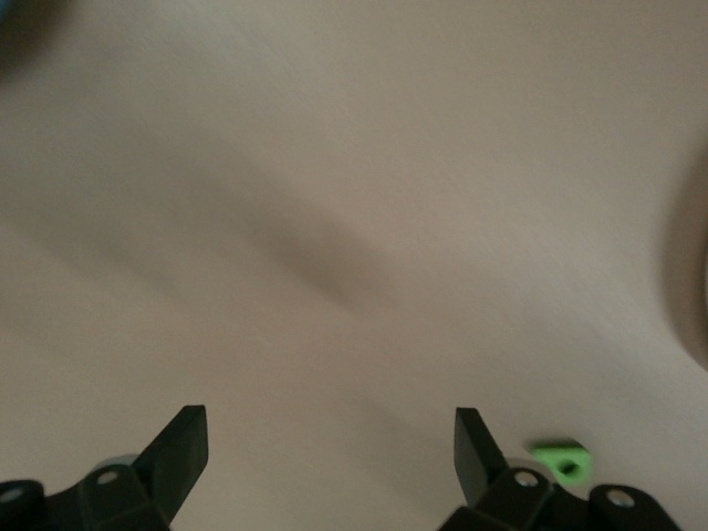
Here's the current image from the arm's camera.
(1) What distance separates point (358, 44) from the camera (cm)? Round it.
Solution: It's roughly 21 cm from the lens.
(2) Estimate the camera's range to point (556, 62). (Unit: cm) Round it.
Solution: 21 cm, roughly.
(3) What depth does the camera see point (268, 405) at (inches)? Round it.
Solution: It's 10 in away.
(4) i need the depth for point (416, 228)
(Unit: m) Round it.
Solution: 0.23 m or so.
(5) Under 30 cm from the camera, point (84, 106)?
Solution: yes
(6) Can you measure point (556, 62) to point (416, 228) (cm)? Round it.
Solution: They're about 11 cm apart.
